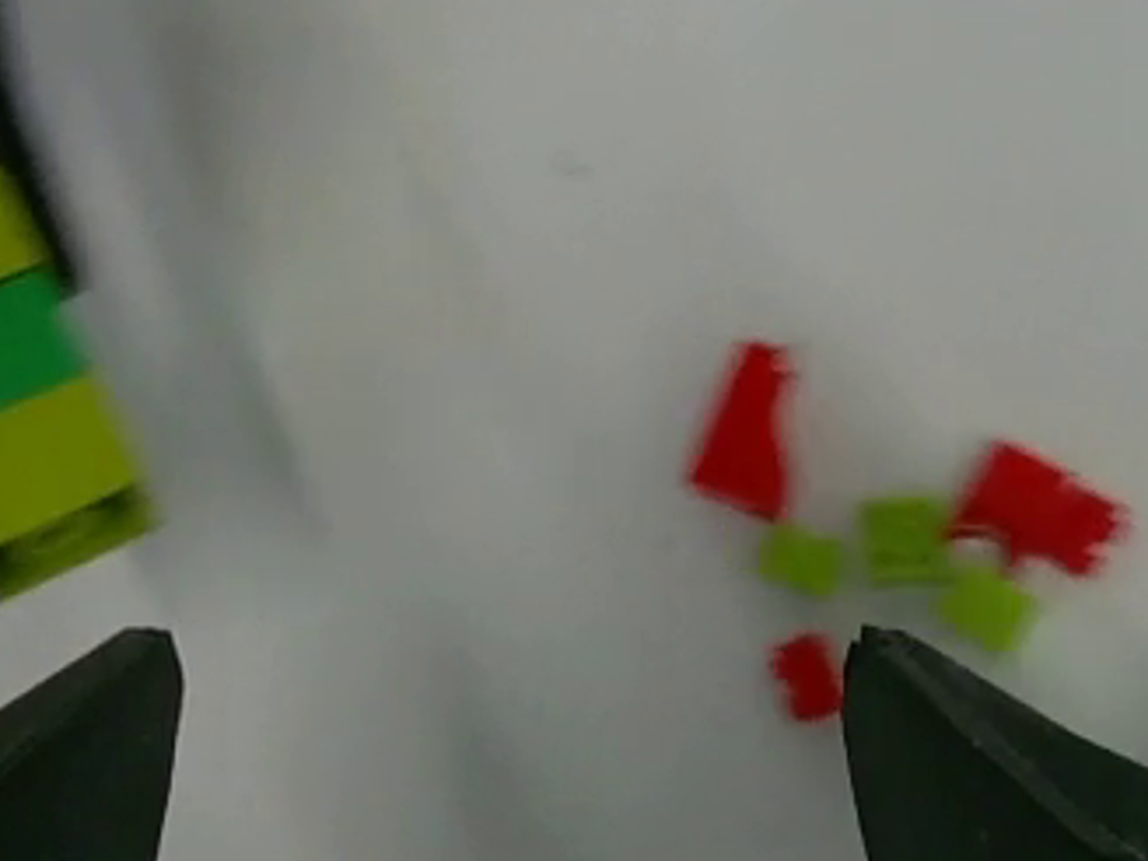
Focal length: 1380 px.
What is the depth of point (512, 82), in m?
0.325
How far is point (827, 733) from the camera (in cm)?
26.8
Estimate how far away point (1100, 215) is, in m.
0.280
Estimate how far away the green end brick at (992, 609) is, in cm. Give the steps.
Actual size ≈ 1.5 cm
Edges: (951, 589), (1029, 628)
Size in pixels = √((1029 - 951)² + (628 - 589)²) = 87 px
Distance from the camera = focal length · actual size / size in pixels = 1380 · 1.5 / 87 = 23.8 cm
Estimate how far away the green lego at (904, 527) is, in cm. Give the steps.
Actual size ≈ 1.7 cm
Edges: (903, 495), (908, 582)
Size in pixels = √((908 - 903)² + (582 - 495)²) = 87 px
Distance from the camera = focal length · actual size / size in pixels = 1380 · 1.7 / 87 = 27.0 cm
